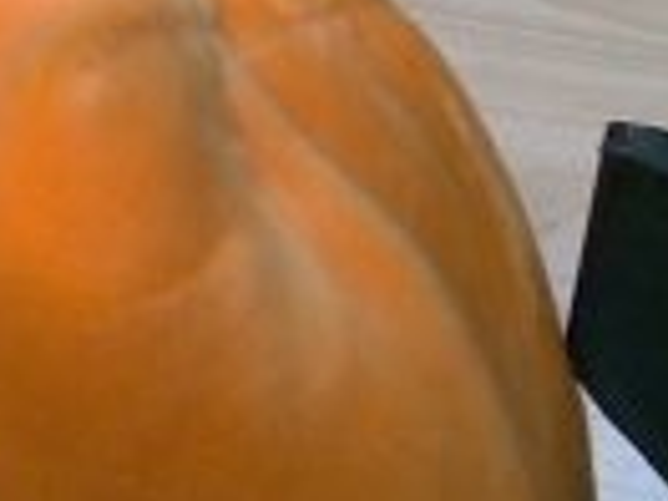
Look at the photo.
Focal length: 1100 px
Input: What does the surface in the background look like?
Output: It is a pale, greyish surface with a streaky pattern like wood grain.
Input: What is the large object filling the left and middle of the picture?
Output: It is a rounded, ribbed orange object that looks like a pumpkin.
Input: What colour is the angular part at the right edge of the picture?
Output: Black
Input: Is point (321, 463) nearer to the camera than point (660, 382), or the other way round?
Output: point (321, 463)
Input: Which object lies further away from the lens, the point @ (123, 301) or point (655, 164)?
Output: point (655, 164)
